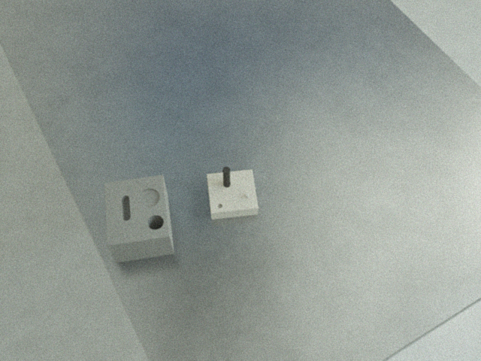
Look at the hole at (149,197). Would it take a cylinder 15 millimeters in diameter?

yes

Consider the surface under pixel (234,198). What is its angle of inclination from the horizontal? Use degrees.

0°

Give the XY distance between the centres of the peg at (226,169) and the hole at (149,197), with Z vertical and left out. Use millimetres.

116 millimeters

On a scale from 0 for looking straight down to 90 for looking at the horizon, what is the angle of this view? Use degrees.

31°

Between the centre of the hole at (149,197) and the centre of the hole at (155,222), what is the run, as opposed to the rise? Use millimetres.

40 millimeters

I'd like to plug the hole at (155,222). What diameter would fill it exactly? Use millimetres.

22 millimeters

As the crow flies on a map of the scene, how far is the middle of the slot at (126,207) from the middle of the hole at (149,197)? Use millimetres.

34 millimeters

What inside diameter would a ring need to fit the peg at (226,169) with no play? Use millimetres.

11 millimeters

